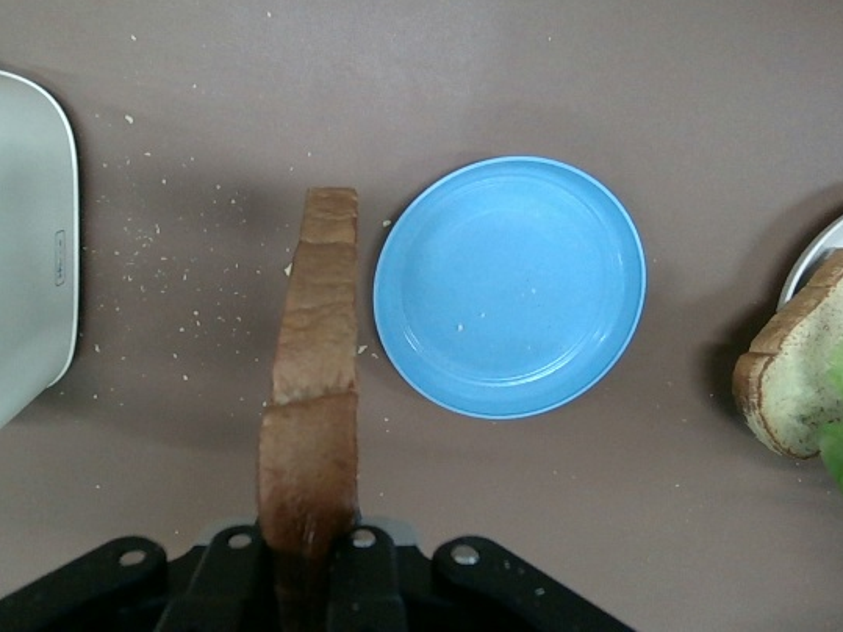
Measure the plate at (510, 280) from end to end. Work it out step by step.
Real size ≈ 19.8 cm
Opposite edges: (374, 287), (645, 287)
Size in pixels = 645 - 374 = 271 px
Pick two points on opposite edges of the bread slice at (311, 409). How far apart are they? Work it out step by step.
Real size ≈ 1.8 cm
Opposite edges: (266, 409), (355, 409)
Size in pixels = 355 - 266 = 89 px
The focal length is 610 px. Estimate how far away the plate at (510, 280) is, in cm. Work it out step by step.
Depth = focal length × real size / size in pixels = 610 × 19.8 / 271 = 44.6 cm
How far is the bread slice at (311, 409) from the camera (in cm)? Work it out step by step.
Depth = focal length × real size / size in pixels = 610 × 1.8 / 89 = 12.3 cm
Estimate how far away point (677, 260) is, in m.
0.458
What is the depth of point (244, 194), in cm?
43.7
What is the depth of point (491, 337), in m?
0.461
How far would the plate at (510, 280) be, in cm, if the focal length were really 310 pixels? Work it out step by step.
Depth = focal length × real size / size in pixels = 310 × 19.8 / 271 = 22.6 cm
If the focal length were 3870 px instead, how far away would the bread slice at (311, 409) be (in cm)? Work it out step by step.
Depth = focal length × real size / size in pixels = 3870 × 1.8 / 89 = 78.3 cm
